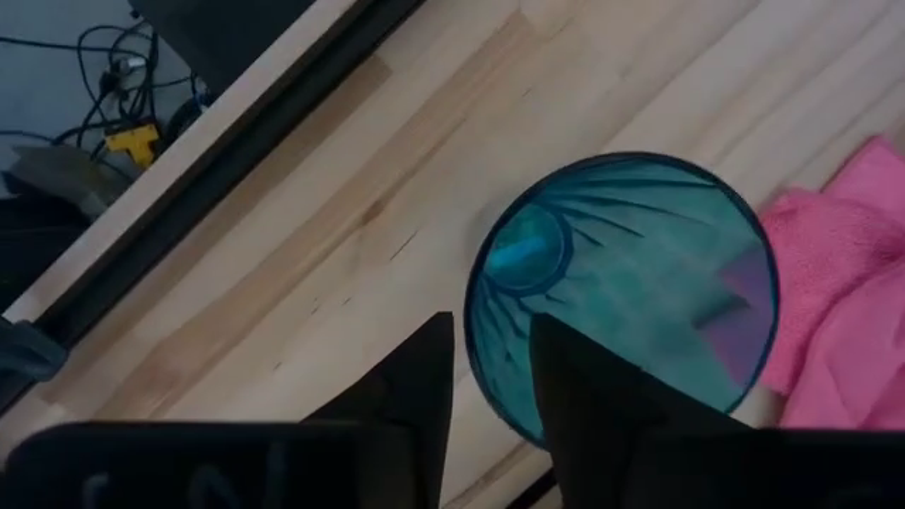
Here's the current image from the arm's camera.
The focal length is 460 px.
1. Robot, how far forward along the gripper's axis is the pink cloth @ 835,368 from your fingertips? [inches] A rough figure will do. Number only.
6
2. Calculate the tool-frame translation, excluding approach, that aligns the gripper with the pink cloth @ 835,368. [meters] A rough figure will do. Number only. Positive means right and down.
+0.23, +0.11
